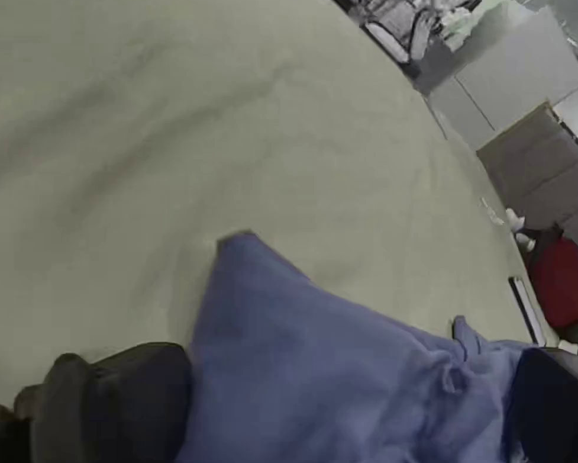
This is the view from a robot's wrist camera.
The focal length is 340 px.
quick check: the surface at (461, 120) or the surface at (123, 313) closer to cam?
The surface at (123, 313).
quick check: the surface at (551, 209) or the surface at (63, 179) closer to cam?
The surface at (63, 179).
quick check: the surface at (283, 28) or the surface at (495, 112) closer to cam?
The surface at (283, 28).
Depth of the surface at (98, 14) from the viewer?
About 17.3 cm.
